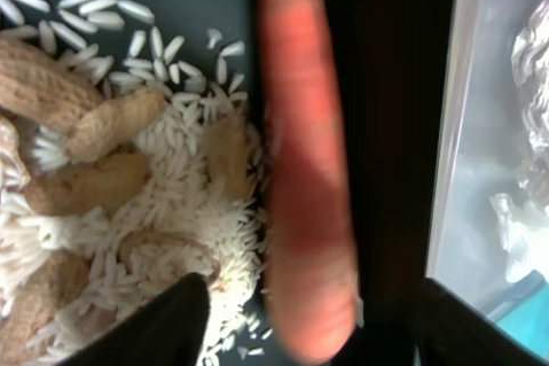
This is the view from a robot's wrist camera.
- From the fingertips, how far forward (along the gripper axis) is the carrot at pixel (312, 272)?
- 2 cm
